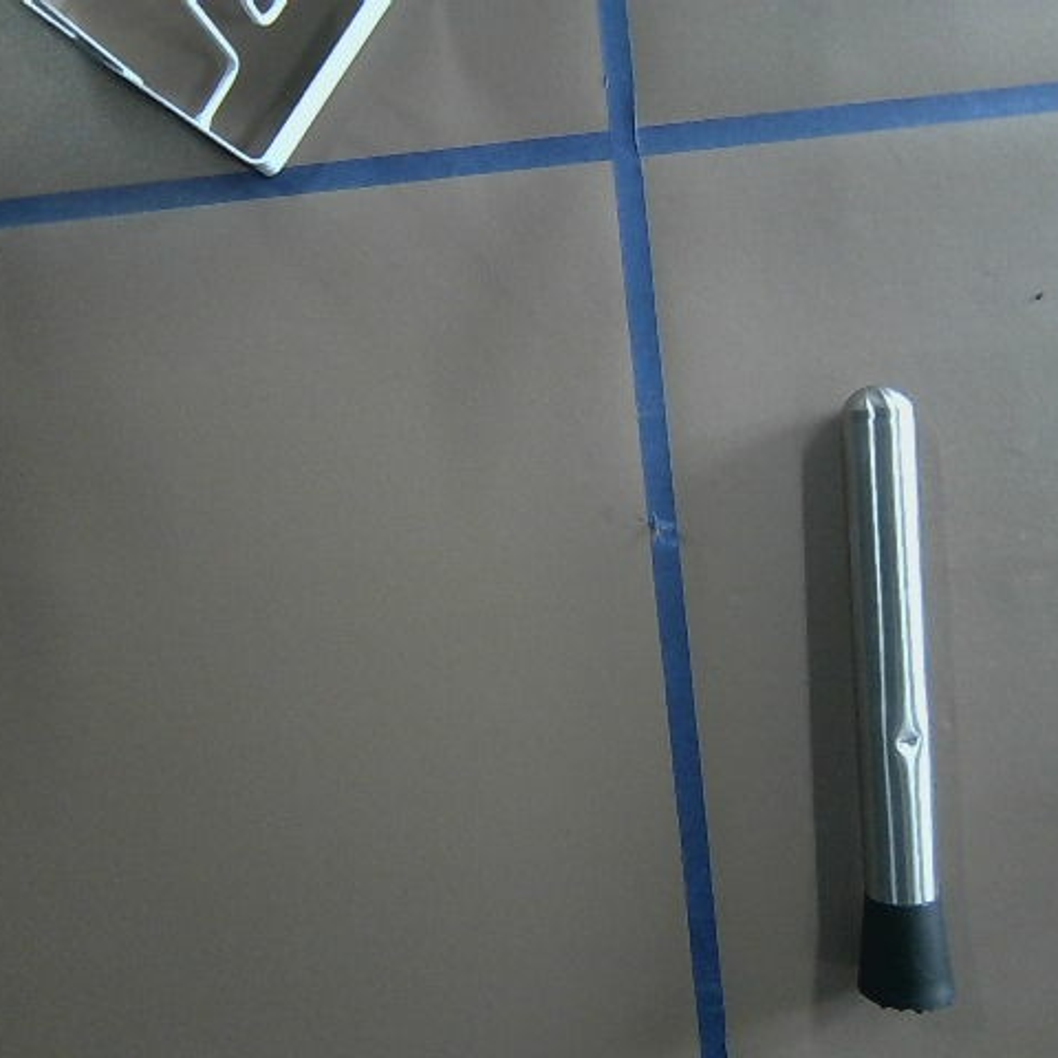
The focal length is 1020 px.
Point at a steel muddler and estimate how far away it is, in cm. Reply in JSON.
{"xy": [898, 730], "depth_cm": 34.3}
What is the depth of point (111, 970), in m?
0.371
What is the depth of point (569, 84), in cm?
35.3
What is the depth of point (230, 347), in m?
0.359
